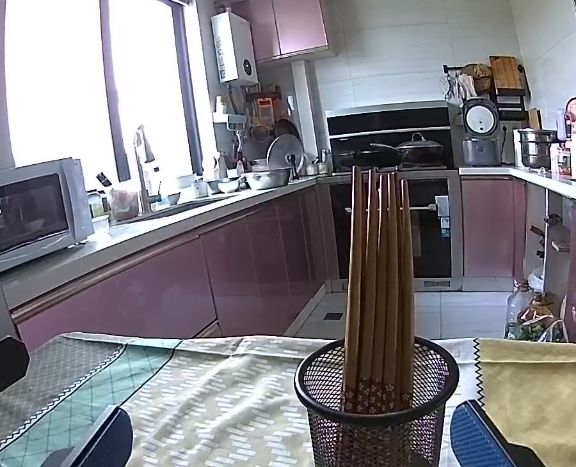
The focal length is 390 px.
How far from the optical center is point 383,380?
21.3 cm

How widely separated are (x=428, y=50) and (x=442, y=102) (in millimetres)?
452

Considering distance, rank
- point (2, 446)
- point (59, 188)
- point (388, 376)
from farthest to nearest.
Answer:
point (59, 188) → point (2, 446) → point (388, 376)

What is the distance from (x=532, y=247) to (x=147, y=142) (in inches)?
75.22

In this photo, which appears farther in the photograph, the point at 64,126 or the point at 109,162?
the point at 109,162

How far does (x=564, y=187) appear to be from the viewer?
3.719 ft

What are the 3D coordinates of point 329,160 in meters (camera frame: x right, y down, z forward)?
(0.311, -0.553, 2.917)

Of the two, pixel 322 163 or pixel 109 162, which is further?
pixel 322 163

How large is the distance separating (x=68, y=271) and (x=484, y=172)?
2180 millimetres

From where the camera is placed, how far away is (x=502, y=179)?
2.108 m

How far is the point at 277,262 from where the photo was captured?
1947 millimetres

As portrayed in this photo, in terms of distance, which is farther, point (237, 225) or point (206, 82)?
point (206, 82)

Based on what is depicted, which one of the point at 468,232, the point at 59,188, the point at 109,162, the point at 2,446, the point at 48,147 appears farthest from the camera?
the point at 468,232

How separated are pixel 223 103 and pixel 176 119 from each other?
0.325 metres

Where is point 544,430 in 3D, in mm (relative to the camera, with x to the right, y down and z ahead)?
(201, 143, 228)

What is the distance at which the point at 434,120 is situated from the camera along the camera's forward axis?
2.576 meters

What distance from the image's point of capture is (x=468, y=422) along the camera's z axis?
9.0cm

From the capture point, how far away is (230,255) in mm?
1490

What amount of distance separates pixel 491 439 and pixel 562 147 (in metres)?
2.069

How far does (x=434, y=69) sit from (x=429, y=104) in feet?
1.055

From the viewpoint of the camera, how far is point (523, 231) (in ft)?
6.529

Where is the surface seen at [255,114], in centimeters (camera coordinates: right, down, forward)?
(-24.4, -91.0, 287.3)

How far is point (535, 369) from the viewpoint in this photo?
12.00 inches
